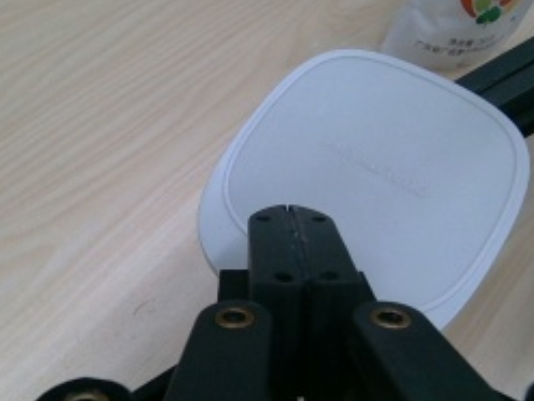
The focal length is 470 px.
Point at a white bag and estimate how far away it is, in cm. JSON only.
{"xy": [451, 26], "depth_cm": 30.4}
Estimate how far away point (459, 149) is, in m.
0.121
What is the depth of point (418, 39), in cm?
32.0
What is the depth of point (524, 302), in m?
0.246
